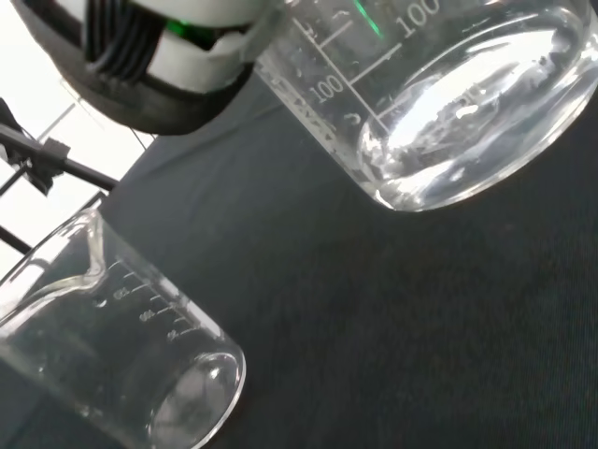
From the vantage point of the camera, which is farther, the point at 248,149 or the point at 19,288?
the point at 248,149

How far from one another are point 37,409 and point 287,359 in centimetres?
21.1

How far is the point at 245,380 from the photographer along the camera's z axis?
25.9 cm

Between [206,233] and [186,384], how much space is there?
17.4 centimetres

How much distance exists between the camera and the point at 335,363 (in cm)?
23.1

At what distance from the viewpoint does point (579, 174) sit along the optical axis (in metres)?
0.226

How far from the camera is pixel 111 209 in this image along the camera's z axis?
0.634 m

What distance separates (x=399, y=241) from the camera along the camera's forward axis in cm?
26.6

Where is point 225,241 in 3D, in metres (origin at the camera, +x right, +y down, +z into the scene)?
(-0.051, 0.011, 0.385)

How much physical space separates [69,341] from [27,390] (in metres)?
0.218

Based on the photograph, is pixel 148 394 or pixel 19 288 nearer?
pixel 19 288

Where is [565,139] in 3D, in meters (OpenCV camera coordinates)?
(0.113, -0.037, 0.247)

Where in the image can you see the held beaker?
[439,103]

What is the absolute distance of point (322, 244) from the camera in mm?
305

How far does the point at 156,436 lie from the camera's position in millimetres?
246

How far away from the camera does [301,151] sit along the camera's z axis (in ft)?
1.385

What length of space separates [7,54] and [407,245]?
273.1 cm
